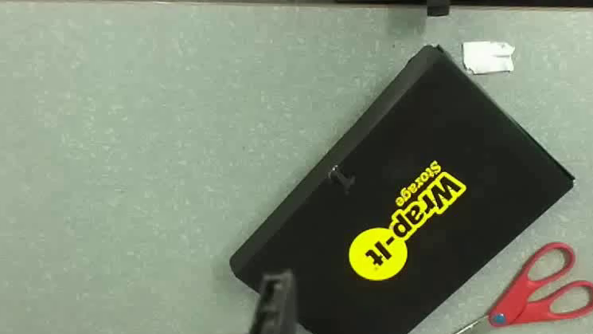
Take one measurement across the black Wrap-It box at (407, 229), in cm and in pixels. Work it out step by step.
True size: about 16.9 cm
Opposite edges: (328, 152), (463, 282)
Apparent size = sqrt((463 - 328)^2 + (282 - 152)^2) = 187 px
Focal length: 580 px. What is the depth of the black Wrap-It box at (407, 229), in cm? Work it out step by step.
Depth = focal length * true size / apparent size = 580 * 16.9 / 187 = 52.4 cm
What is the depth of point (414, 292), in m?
0.532
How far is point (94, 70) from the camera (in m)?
0.565
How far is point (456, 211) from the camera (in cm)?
49.8
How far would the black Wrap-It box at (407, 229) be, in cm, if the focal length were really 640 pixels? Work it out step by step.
Depth = focal length * true size / apparent size = 640 * 16.9 / 187 = 57.8 cm
